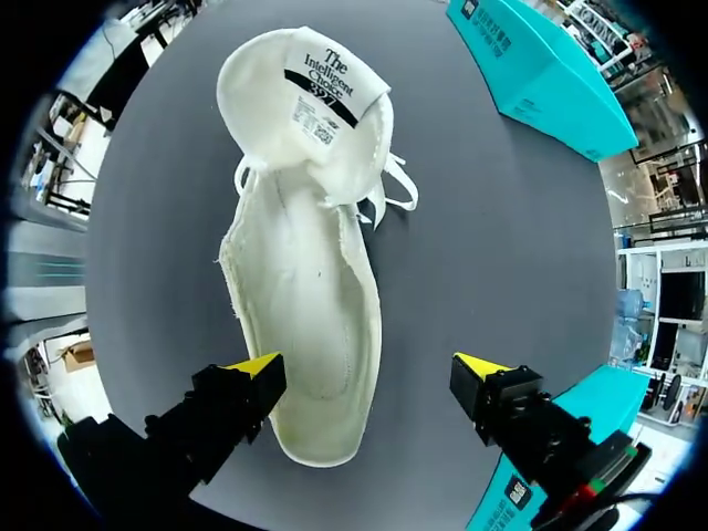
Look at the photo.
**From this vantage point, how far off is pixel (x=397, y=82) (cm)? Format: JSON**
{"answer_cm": 21.6}

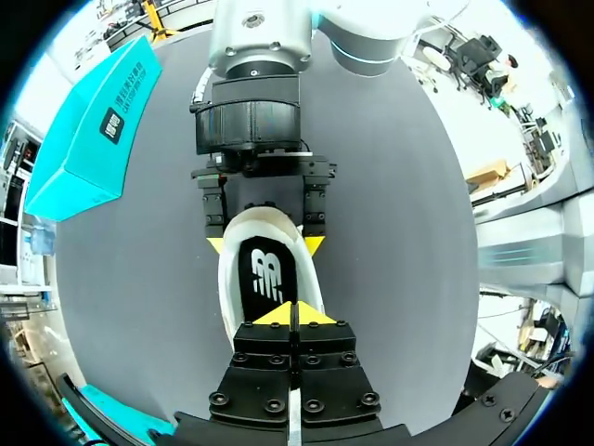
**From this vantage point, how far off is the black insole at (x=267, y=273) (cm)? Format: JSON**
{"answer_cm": 19.8}

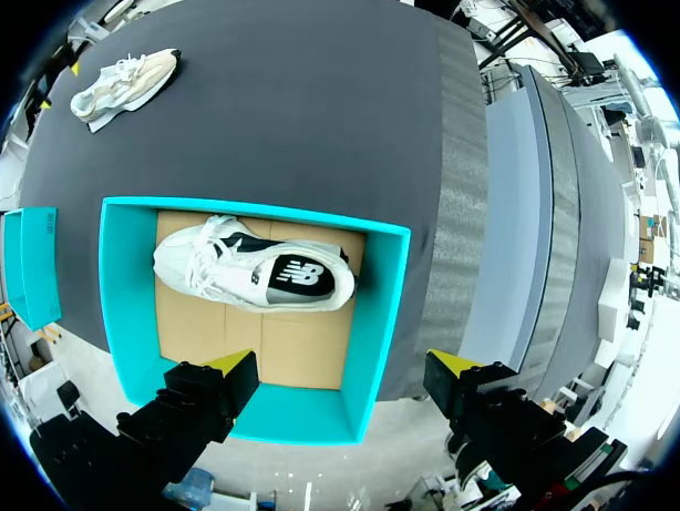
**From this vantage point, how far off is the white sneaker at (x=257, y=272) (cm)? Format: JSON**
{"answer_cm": 23.5}

